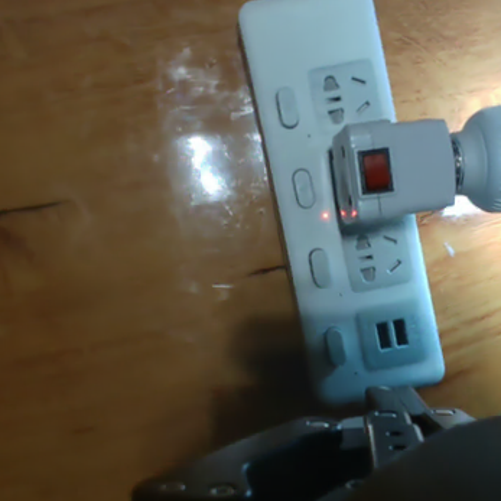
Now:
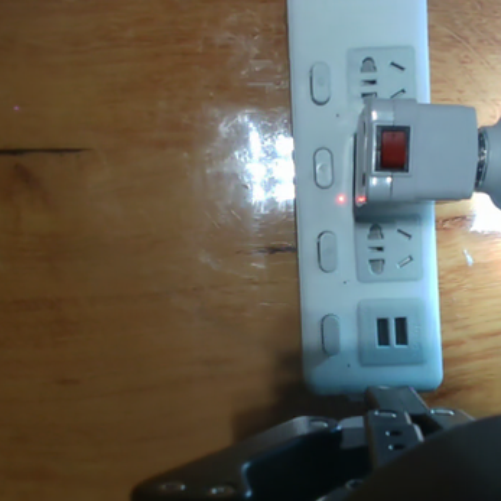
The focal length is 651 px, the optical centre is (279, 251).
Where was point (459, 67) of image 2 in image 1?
[413, 67]
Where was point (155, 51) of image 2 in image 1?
[116, 94]
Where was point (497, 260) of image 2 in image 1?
[476, 247]
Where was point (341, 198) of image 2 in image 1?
[325, 215]
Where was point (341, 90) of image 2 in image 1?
[308, 111]
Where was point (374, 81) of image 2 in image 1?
[338, 98]
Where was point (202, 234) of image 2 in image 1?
[193, 267]
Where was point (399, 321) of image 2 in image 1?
[397, 323]
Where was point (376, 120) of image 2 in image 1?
[355, 146]
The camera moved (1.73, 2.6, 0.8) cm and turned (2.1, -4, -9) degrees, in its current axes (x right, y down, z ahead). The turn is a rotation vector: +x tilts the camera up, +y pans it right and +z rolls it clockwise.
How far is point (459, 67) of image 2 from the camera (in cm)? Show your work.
Same point in image 1: (413, 67)
Lens distortion: small
Without the rotation = (413, 67) rotated by (-2.1, 4, 9) degrees = (485, 116)
Parallax in y = 116 − 67 = 49 px
Pixels from centre = 116 − 251 = -135 px
Depth = (focal length × move down − pixels from centre × move ahead) / parallax = (651 × 2.6 − (-135) × 0.8) / 49 = (1692.6 − (-108)) / 49 = 1800.6 / 49 = 36.7 cm
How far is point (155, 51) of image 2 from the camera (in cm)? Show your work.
Same point in image 1: (116, 94)
Lens distortion: small
Without the rotation = (116, 94) rotated by (-2.1, 4, 9) degrees = (189, 101)
Parallax in y = 101 − 51 = 50 px
Pixels from centre = 101 − 251 = -150 px
Depth = (focal length × move down − pixels from centre × move ahead) / parallax = (651 × 2.6 − (-150) × 0.8) / 50 = (1692.6 − (-120)) / 50 = 1812.6 / 50 = 36.3 cm
